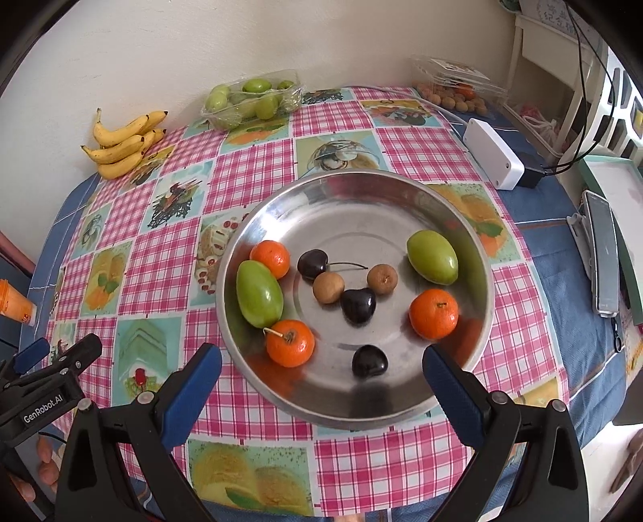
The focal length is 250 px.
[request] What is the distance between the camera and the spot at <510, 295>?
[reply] Looks like 19.5 cm.
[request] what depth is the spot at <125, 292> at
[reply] Maybe 25.5 cm.
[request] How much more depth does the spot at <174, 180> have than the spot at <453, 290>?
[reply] It's 13.3 cm farther away.
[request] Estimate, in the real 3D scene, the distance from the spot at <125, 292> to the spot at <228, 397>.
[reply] I'd say 21.1 cm.
